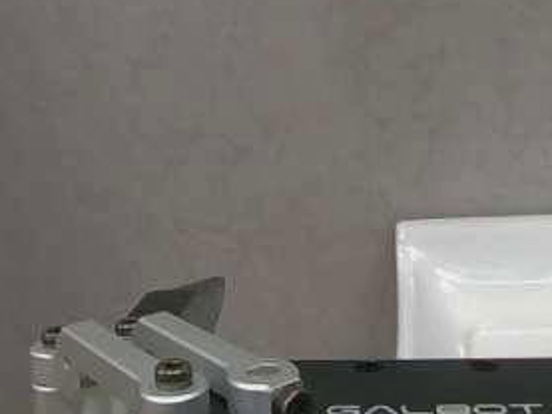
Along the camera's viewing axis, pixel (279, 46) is 68.3 cm out.
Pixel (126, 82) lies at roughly 71.7 cm from the camera.
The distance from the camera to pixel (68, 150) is 75.0 cm.
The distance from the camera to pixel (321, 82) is 69.0 cm.
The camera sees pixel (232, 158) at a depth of 72.9 cm.
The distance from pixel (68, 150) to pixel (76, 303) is 15.8 cm.
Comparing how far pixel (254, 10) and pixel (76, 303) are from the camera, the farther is pixel (76, 303).
